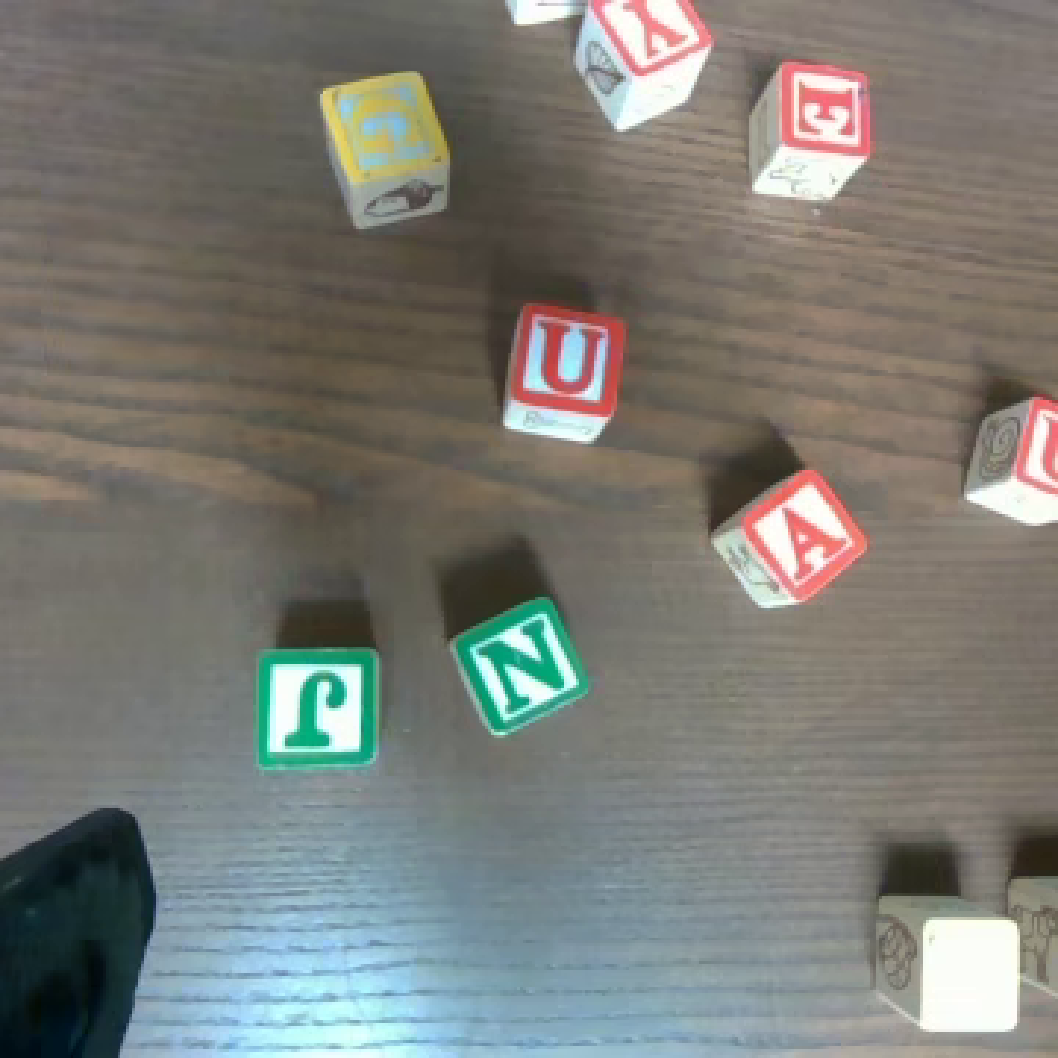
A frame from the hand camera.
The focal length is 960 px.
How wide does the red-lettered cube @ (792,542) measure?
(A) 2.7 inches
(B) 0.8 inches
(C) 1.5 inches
C
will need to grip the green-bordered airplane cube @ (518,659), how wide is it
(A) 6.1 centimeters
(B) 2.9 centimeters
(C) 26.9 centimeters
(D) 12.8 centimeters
B
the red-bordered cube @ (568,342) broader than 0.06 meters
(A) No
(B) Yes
A
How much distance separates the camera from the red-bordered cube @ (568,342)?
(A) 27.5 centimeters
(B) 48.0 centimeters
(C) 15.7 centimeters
A
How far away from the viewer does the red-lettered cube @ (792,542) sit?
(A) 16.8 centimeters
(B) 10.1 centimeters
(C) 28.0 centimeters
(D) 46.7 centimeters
C
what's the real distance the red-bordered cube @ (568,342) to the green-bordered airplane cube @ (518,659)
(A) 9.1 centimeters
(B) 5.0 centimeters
A
